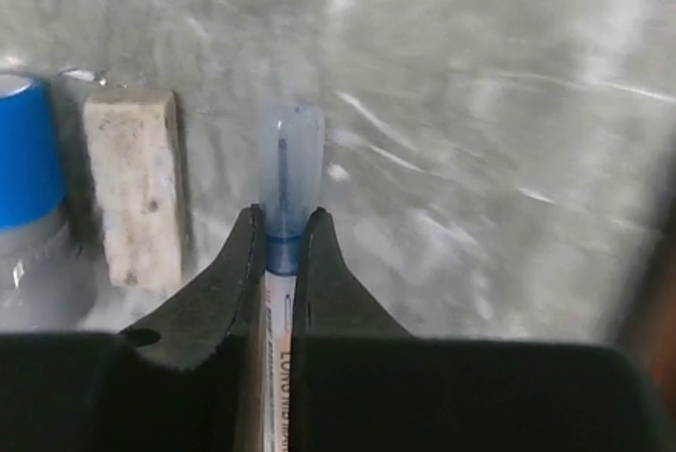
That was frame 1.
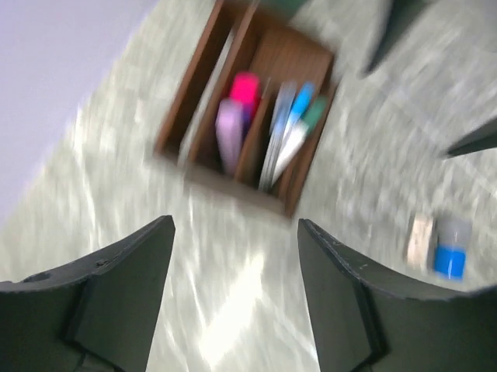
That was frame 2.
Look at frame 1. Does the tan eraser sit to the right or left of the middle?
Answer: left
